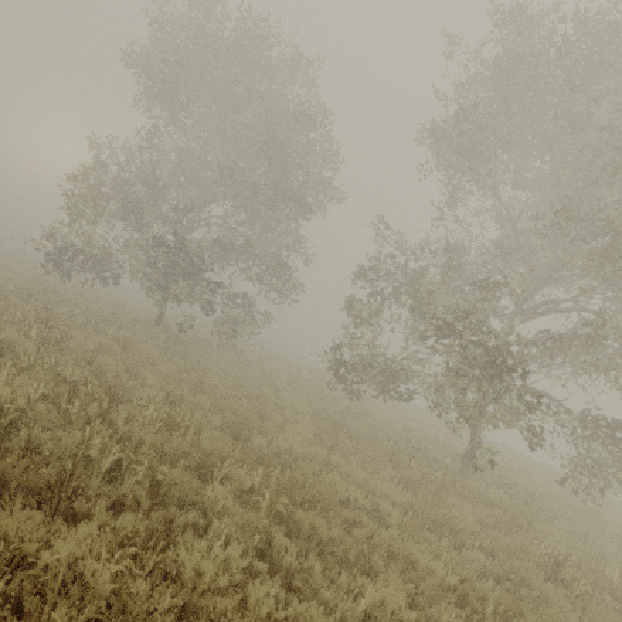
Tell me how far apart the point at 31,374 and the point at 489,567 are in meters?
8.09

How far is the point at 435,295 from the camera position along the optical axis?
14357 mm

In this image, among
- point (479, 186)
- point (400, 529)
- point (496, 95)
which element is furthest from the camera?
point (479, 186)

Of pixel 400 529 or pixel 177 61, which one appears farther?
pixel 177 61

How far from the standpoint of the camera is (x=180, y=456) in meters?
6.39

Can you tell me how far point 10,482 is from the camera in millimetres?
4153

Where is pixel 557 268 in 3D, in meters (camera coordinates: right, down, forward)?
(7.33, -1.23, 14.17)

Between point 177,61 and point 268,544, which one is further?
point 177,61

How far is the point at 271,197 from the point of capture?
62.1 ft

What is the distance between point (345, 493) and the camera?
24.6 feet

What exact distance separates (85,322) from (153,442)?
33.2 feet

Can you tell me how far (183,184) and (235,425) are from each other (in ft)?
54.6

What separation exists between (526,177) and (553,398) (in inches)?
306

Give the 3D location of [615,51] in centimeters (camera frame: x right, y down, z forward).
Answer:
(803, -683, 1292)

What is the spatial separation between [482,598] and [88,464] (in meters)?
5.53

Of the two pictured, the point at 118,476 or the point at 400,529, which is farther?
the point at 400,529

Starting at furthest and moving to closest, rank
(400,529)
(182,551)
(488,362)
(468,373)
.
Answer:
(468,373) → (488,362) → (400,529) → (182,551)

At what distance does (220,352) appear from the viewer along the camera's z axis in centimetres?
1913

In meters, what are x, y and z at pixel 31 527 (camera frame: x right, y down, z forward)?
(-2.39, 1.86, 3.65)

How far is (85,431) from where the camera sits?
19.1 feet

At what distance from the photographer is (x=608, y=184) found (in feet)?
37.9

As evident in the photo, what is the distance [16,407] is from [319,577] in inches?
164

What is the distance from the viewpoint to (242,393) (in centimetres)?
1375
